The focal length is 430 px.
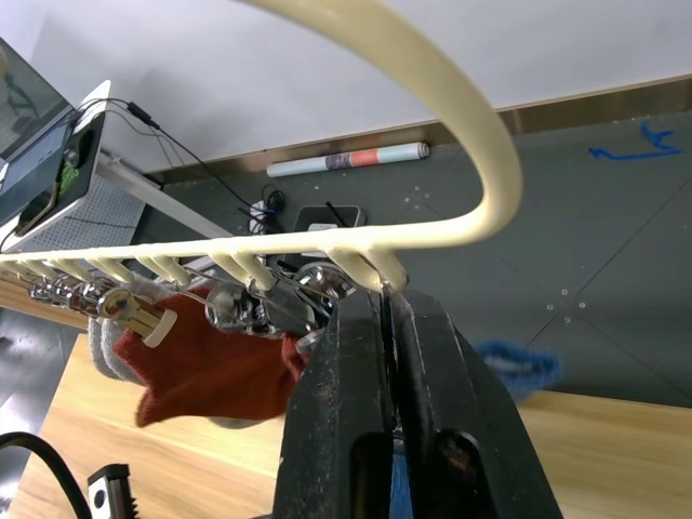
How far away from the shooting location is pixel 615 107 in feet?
3.05

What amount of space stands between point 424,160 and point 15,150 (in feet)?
3.76

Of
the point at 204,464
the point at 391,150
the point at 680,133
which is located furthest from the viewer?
the point at 391,150

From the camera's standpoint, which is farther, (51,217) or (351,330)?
(51,217)

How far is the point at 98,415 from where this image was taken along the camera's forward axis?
53.9 cm

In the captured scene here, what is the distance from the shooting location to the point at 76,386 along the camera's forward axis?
1.938 ft

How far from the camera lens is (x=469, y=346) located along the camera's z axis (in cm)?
7.3

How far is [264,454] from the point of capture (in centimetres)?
37.9

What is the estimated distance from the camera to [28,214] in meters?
0.95

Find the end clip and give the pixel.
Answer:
(313, 284)

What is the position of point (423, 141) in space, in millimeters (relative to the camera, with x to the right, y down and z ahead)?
(230, -322, 1213)

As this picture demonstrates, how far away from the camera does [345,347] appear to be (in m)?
0.07

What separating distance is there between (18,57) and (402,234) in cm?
130.5

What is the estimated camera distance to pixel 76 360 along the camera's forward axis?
24.20 inches

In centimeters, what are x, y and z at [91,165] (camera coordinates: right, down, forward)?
(-55.6, -19.0, 91.6)

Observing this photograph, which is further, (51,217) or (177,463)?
(51,217)

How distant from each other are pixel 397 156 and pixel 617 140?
1.789ft

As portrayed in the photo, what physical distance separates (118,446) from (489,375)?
1.830ft
